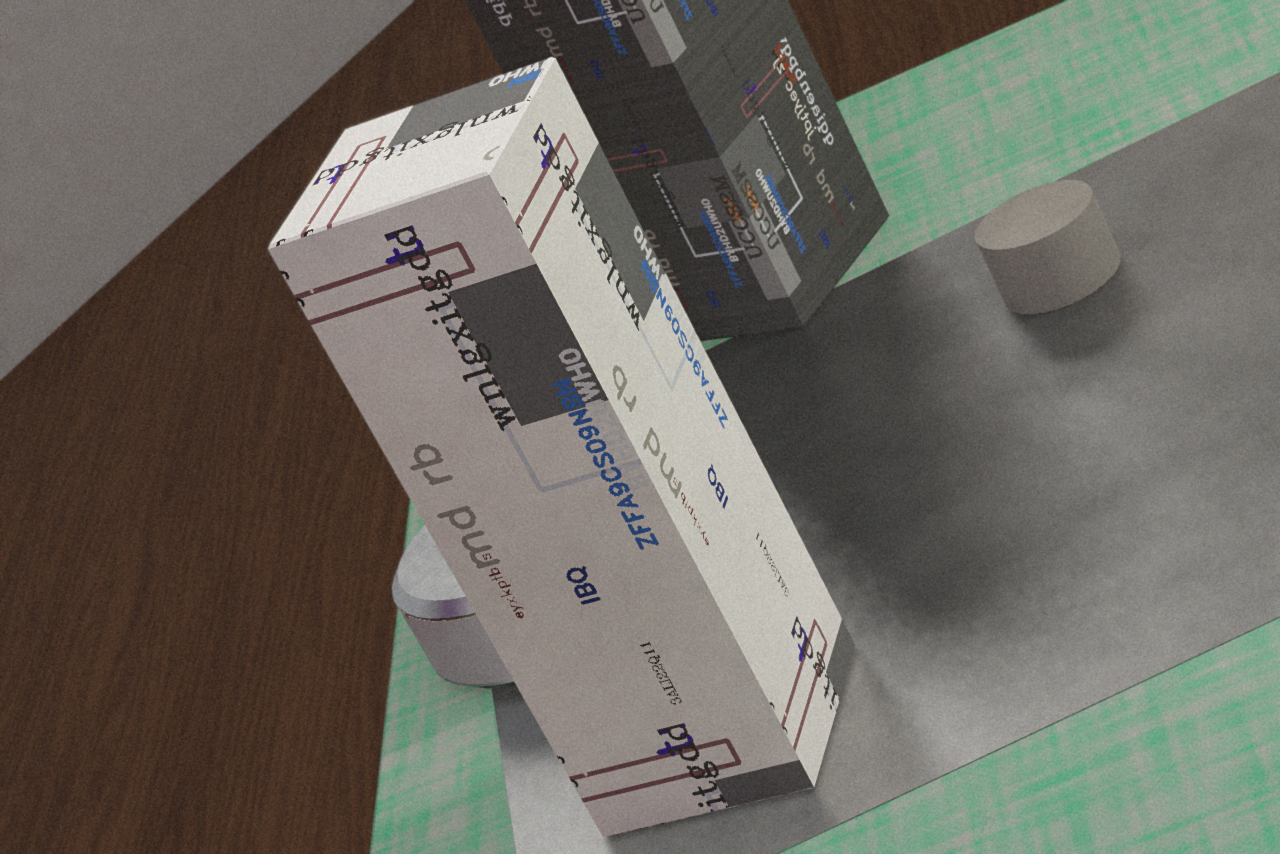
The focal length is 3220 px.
depth to the box at (570, 449) = 832 mm
the surface at (657, 434) depth = 842 mm
distance from camera to the surface at (379, 460) = 3175 mm
closest to lens, the surface at (1245, 65) or the surface at (753, 576) = the surface at (753, 576)
distance from the surface at (1141, 118) to the cap at (1048, 247) = 130 mm
the surface at (205, 356) compared to the cap at (1048, 247), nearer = the cap at (1048, 247)
the surface at (1141, 118) distance to camera = 1151 mm
